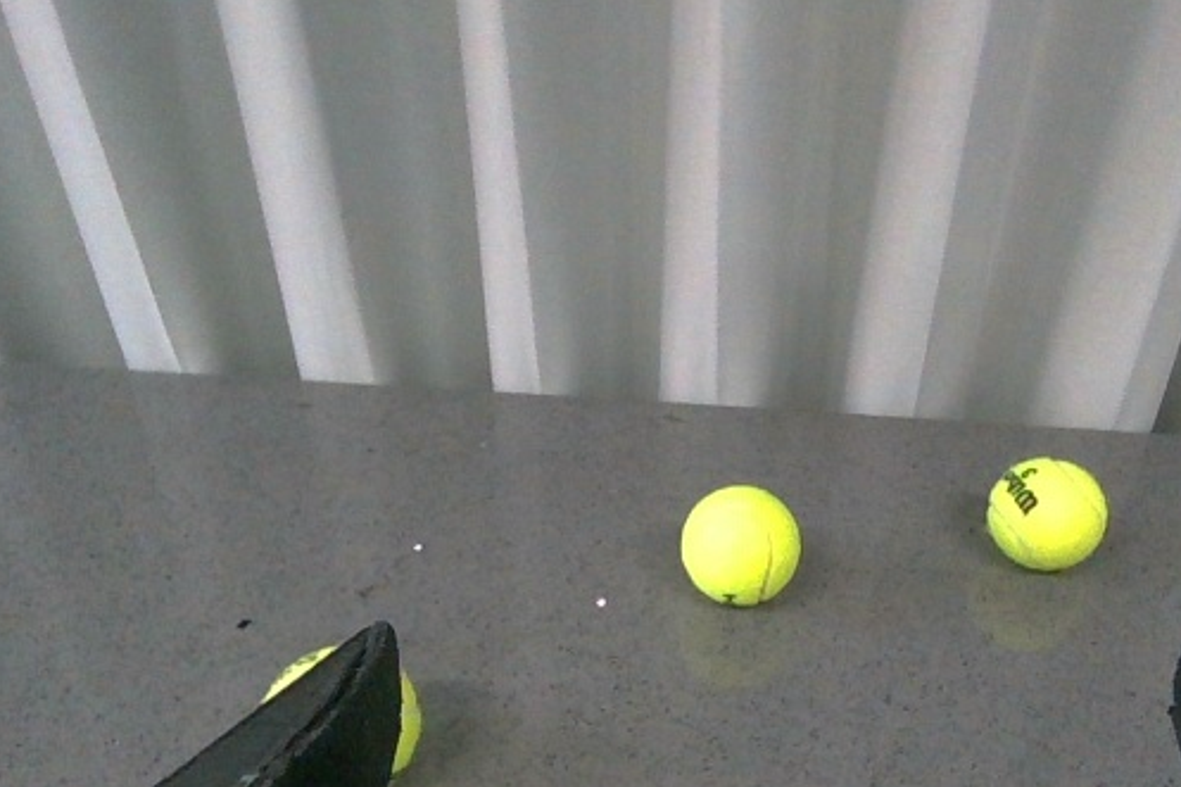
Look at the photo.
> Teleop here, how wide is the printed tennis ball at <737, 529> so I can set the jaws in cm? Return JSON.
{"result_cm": 6.5}
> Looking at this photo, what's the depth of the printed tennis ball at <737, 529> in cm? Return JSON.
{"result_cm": 51.6}
